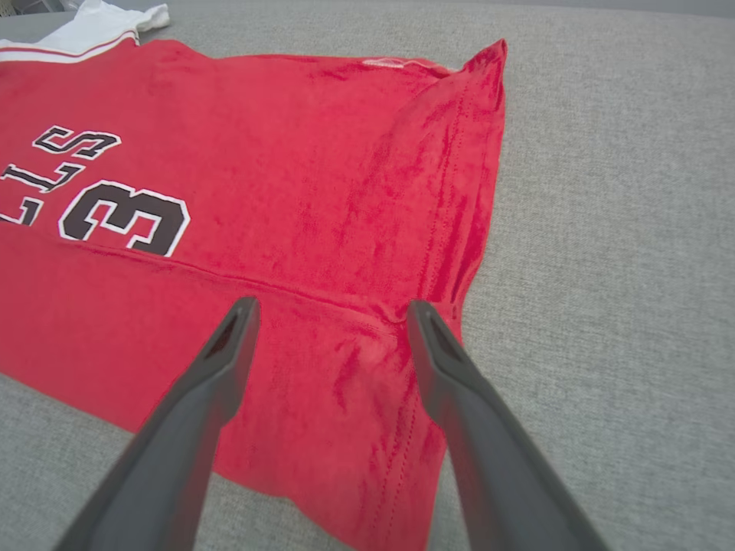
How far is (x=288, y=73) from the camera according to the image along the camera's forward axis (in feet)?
0.804

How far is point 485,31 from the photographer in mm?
269

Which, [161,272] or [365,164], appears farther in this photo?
[365,164]

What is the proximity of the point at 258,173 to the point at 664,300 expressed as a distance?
0.201 metres

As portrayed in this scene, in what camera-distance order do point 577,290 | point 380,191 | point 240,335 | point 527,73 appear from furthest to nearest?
point 527,73 > point 380,191 > point 577,290 > point 240,335

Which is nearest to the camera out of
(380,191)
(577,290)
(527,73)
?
(577,290)

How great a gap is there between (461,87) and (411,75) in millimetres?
37

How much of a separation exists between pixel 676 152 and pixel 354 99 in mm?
173

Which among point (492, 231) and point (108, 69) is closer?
point (492, 231)

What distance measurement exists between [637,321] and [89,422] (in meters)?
0.245

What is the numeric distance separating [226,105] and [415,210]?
0.144 m

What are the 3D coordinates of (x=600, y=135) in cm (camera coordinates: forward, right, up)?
(21.3, 12.3, 7.5)

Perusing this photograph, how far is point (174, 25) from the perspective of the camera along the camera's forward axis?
30.1 centimetres

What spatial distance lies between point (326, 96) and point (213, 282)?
0.452 ft

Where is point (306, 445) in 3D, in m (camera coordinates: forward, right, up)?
(0.146, -0.024, -0.067)

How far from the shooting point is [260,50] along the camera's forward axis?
26.9 cm

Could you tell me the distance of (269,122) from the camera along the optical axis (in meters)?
0.225

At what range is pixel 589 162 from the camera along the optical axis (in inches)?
8.05

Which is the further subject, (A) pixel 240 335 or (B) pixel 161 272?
(B) pixel 161 272

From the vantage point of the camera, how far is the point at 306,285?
0.573ft

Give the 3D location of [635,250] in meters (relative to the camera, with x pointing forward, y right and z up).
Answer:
(0.182, 0.119, 0.011)

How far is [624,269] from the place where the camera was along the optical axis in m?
0.178

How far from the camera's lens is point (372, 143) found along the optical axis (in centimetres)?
21.1
